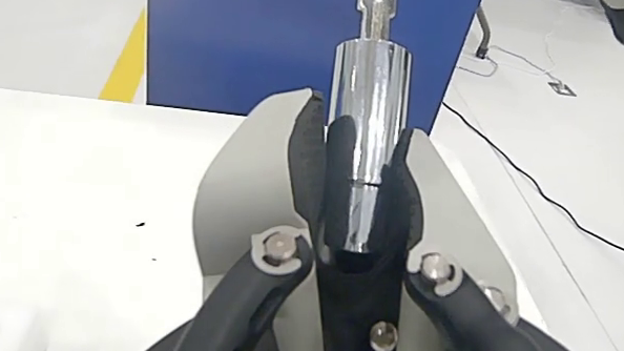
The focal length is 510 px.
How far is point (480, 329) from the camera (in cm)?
8.1
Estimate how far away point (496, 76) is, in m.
2.585
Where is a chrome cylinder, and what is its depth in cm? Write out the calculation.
Pixel: (371, 82)
Edge pixels: (353, 252), (375, 39)
Size in the image = √((375 − 353)² + (252 − 39)²) = 214 px
Physical size ≈ 5.2 cm
Distance = focal length × physical size / size in the image = 510 × 5.2 / 214 = 12.4 cm
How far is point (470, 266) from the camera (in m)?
0.093
